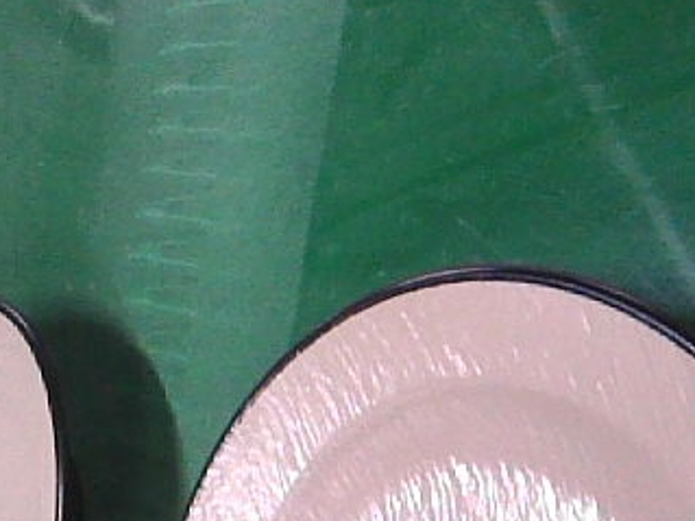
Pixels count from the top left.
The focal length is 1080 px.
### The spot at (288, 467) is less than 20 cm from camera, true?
No

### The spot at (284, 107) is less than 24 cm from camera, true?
No

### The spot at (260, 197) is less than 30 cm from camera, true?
No

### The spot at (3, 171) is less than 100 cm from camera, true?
Yes

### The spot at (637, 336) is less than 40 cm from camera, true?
Yes

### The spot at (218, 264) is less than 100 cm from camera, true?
Yes

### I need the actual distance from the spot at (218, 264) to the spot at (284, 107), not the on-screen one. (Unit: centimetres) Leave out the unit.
6.6

